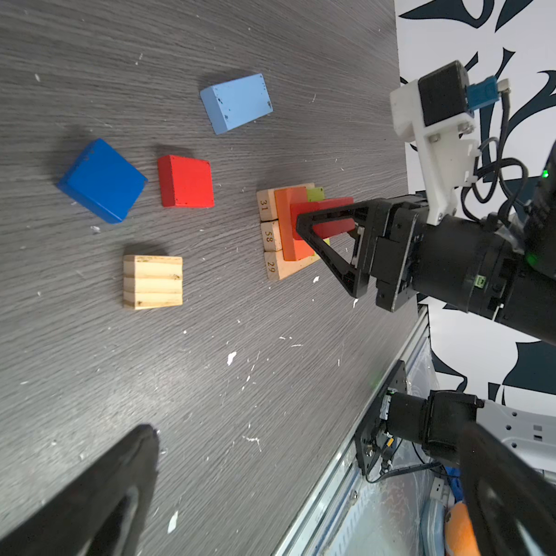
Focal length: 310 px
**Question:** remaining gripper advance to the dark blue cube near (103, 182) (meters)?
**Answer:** 0.10

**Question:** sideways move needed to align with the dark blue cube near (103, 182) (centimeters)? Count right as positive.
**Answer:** -10

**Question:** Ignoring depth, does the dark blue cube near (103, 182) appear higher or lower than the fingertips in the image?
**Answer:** higher

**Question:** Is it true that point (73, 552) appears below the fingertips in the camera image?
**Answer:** yes

